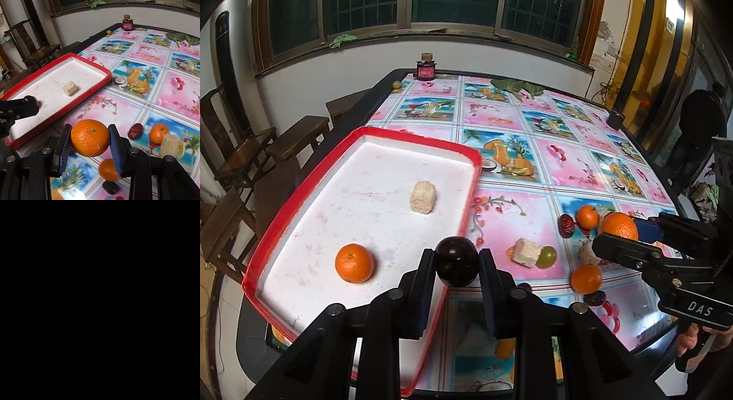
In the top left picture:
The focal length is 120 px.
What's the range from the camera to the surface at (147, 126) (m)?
Roughly 0.213 m.
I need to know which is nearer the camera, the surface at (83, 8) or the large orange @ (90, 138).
It looks like the large orange @ (90, 138) is nearer.
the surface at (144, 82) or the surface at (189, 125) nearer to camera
Should be the surface at (189, 125).
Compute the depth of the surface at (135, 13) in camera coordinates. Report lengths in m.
The surface at (135, 13) sits about 1.074 m away.
